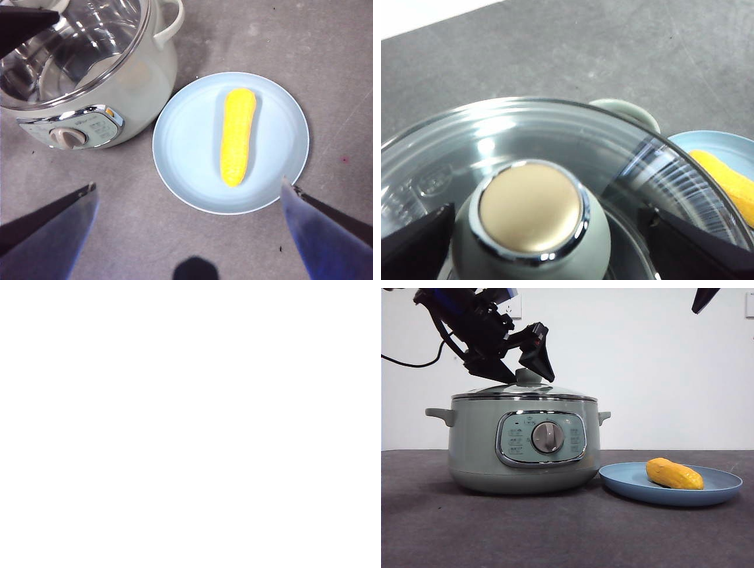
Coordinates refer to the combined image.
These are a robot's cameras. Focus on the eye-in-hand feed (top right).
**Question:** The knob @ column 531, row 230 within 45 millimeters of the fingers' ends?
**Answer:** yes

